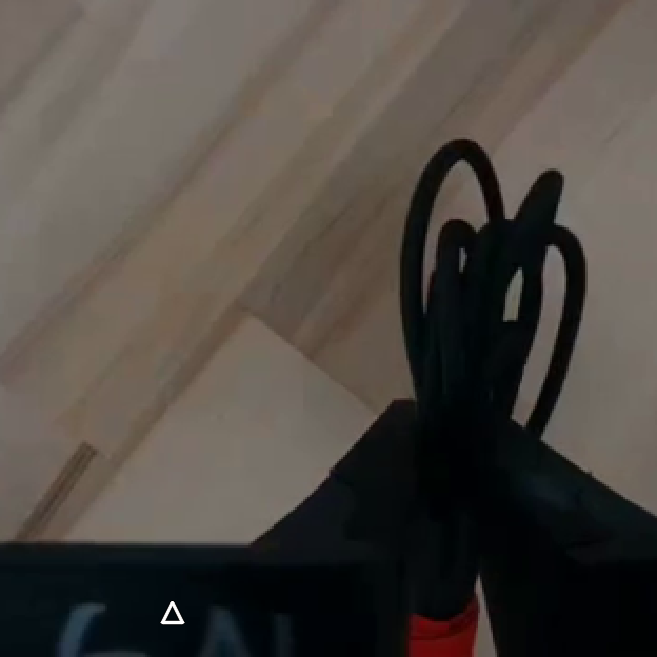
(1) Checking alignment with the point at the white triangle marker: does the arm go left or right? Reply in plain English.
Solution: From what I can see, left.
